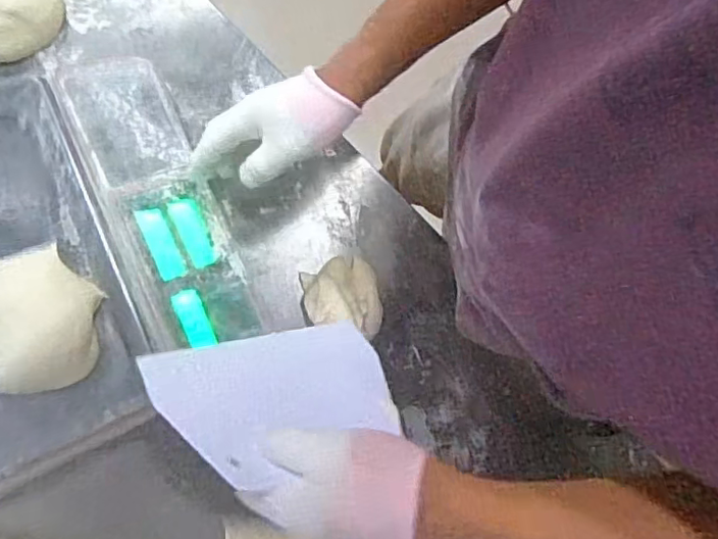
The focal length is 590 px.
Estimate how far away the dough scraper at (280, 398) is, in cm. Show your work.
Endpoints: (156, 412), (383, 372)
True size ≈ 17.3 cm
Apparent size = √((383 − 156)² + (412 − 372)²) = 230 px
Depth = focal length × true size / apparent size = 590 × 17.3 / 230 = 44.4 cm
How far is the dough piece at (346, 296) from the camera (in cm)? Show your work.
Endpoints: (358, 255), (358, 330)
True size ≈ 7.5 cm
Apparent size = 330 − 255 = 75 px
Depth = focal length × true size / apparent size = 590 × 7.5 / 75 = 59.0 cm
